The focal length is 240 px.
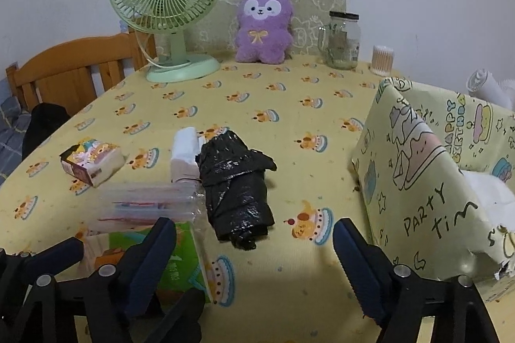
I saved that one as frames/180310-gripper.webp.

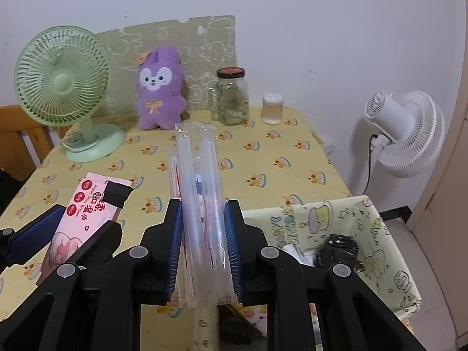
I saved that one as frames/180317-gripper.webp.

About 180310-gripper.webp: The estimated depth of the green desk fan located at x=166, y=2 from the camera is 0.332m.
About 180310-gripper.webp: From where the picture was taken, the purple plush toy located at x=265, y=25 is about 0.495m away.
